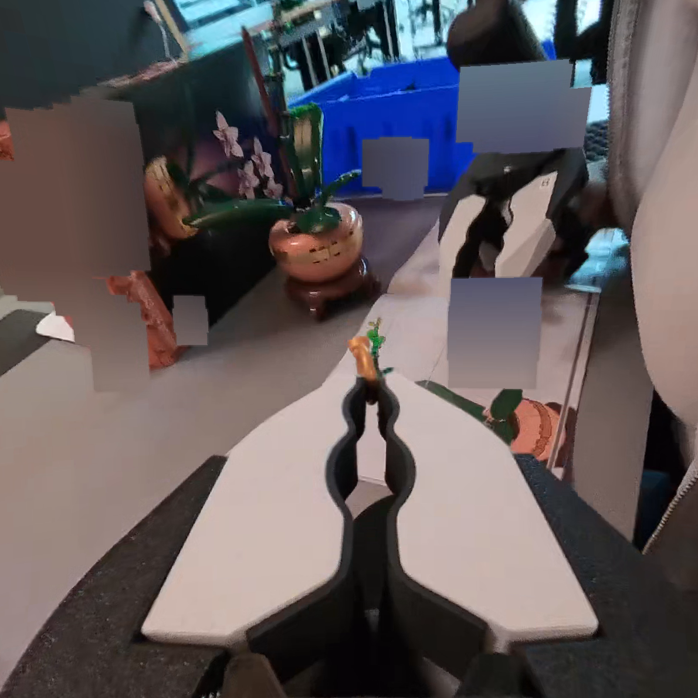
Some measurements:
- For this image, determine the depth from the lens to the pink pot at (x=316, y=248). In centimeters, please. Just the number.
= 39.5
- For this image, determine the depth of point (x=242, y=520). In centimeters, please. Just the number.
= 7.9
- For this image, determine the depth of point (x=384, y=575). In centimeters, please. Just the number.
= 20.9
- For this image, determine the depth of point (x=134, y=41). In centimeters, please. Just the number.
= 51.9
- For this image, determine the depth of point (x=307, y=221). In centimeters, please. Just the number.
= 38.5
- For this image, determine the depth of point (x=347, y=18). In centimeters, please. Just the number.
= 379.4
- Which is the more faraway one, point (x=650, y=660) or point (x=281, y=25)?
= point (x=281, y=25)
